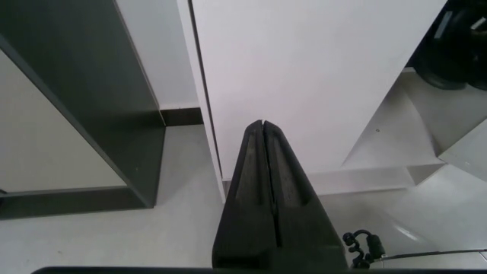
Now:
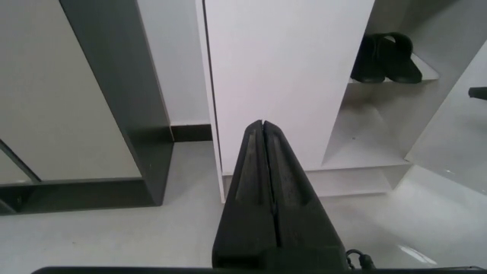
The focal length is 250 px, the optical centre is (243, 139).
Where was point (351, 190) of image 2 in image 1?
[369, 187]
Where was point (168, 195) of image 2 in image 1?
[162, 194]
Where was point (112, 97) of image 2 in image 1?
[70, 104]
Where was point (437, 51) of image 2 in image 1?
out of view
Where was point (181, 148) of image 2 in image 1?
[174, 133]
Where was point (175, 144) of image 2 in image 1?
[167, 129]
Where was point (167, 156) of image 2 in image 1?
[158, 146]
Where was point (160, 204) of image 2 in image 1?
[154, 204]
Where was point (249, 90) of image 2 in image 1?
[259, 94]
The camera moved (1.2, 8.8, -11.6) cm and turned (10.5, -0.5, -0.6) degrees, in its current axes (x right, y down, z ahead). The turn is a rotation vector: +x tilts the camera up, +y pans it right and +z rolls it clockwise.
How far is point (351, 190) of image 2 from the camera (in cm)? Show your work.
In image 1: (369, 187)
Lens distortion: small
Without the rotation = (369, 187) rotated by (-10.5, 0.5, 0.6) degrees = (378, 239)
Shift in y = 239 - 190 = 49 px
Pixels from centre = 239 - 139 = 100 px
Depth = (focal length * move down - pixels from centre * move ahead) / shift = (250 * 8.8 - 100 * (-11.6)) / 49 = (2200 - (-1160)) / 49 = 3360 / 49 = 68.6 cm
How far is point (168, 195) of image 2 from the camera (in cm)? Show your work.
In image 1: (162, 194)
Lens distortion: small
Without the rotation = (162, 194) rotated by (-10.5, 0.5, 0.6) degrees = (159, 243)
Shift in y = 243 - 195 = 48 px
Pixels from centre = 243 - 139 = 104 px
Depth = (focal length * move down - pixels from centre * move ahead) / shift = (250 * 8.8 - 104 * (-11.6)) / 48 = (2200 - (-1206.4)) / 48 = 3406.4 / 48 = 71.0 cm
